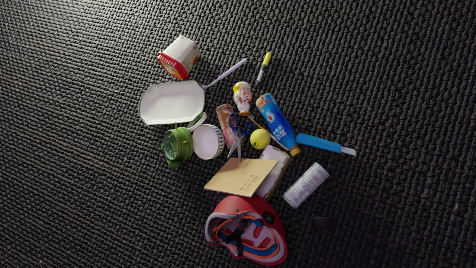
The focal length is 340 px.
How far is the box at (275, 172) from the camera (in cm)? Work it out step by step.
Edge pixels: (280, 149), (255, 194)
Real size: about 15.9 cm
Size in pixels = sqrt((280 - 255)^2 + (194 - 149)^2) = 51 px
Depth = focal length * real size / size in pixels = 340 * 15.9 / 51 = 106.0 cm
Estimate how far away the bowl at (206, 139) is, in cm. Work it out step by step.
Edge pixels: (208, 124), (208, 159)
Real size: about 11.8 cm
Size in pixels = 159 - 124 = 35 px
Depth = focal length * real size / size in pixels = 340 * 11.8 / 35 = 114.6 cm
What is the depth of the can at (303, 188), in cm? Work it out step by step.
Edge pixels: (287, 203), (323, 167)
Real size: about 15.0 cm
Size in pixels = sqrt((323 - 287)^2 + (203 - 167)^2) = 51 px
Depth = focal length * real size / size in pixels = 340 * 15.0 / 51 = 100.0 cm
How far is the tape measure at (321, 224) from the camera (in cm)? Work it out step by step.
Edge pixels: (312, 222), (334, 223)
Real size: about 6.4 cm
Size in pixels = sqrt((334 - 312)^2 + (223 - 222)^2) = 22 px
Depth = focal length * real size / size in pixels = 340 * 6.4 / 22 = 98.9 cm
